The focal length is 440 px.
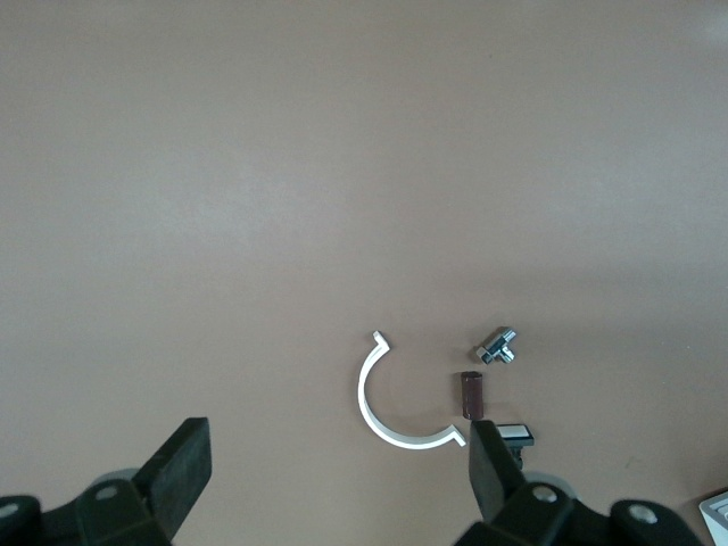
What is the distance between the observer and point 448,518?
64.7cm

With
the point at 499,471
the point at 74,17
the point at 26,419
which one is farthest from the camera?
the point at 26,419

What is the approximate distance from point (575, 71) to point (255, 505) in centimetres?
76.3

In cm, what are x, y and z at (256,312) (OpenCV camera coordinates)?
(-15.8, 4.9, 62.6)

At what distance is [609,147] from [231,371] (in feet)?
2.00

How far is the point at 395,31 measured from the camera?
23.02 inches

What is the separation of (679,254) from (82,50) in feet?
2.84

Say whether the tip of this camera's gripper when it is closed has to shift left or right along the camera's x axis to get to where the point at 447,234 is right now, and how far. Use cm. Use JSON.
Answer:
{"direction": "right", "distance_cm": 12.0}

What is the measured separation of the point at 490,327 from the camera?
618 millimetres

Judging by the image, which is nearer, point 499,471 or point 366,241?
point 499,471

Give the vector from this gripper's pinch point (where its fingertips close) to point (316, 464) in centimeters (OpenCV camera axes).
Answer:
(-6.4, 21.2, 48.1)

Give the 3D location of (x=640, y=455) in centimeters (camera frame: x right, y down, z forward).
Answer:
(39.4, 25.6, 63.0)

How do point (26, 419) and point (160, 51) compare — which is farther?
point (26, 419)

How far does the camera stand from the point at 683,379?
2.026 ft

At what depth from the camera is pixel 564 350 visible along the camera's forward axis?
61.8 cm

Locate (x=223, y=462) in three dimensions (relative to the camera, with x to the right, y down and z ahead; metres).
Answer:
(-0.213, 0.273, 0.649)

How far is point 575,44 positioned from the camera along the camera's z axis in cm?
57.9

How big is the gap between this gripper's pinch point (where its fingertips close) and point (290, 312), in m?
0.47

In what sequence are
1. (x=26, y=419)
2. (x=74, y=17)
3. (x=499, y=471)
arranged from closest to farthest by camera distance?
(x=499, y=471) < (x=74, y=17) < (x=26, y=419)

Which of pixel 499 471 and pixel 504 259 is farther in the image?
pixel 504 259

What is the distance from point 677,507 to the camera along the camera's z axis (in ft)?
2.08

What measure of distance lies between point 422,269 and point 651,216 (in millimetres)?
320

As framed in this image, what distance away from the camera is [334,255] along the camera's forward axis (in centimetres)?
61.5

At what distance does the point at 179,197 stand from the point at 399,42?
0.37m

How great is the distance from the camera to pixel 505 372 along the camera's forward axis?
2.046 feet

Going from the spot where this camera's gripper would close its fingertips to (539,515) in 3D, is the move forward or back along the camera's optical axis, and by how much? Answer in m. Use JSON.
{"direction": "back", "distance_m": 0.066}

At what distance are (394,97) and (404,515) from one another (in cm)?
59.9
